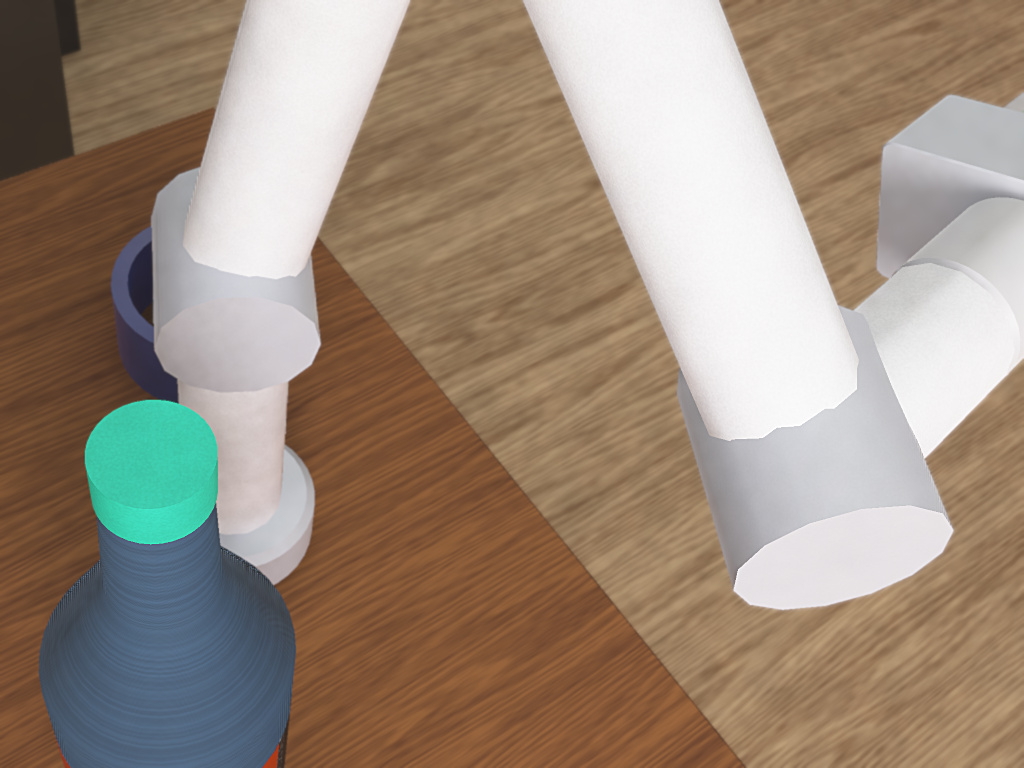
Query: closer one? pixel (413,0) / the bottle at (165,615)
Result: bottle at (165,615)
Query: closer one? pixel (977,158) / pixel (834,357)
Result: pixel (834,357)
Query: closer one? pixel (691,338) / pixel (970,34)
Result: pixel (691,338)
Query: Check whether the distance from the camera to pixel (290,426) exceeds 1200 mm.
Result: no
